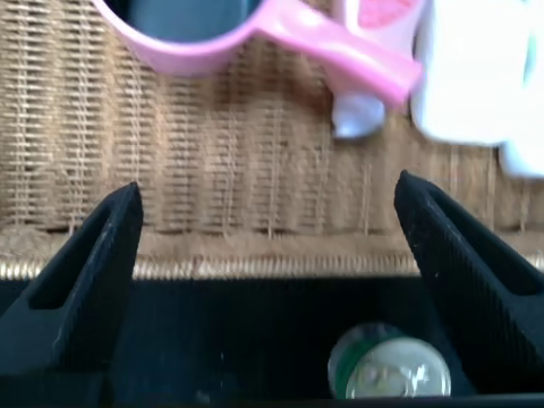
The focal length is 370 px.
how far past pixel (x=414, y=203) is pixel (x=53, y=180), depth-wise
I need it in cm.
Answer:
approximately 8.3 cm
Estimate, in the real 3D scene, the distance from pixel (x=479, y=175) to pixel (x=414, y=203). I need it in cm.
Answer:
approximately 16.7 cm
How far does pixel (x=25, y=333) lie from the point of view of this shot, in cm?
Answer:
approximately 6.5 cm
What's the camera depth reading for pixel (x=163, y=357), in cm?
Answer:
approximately 22.5 cm
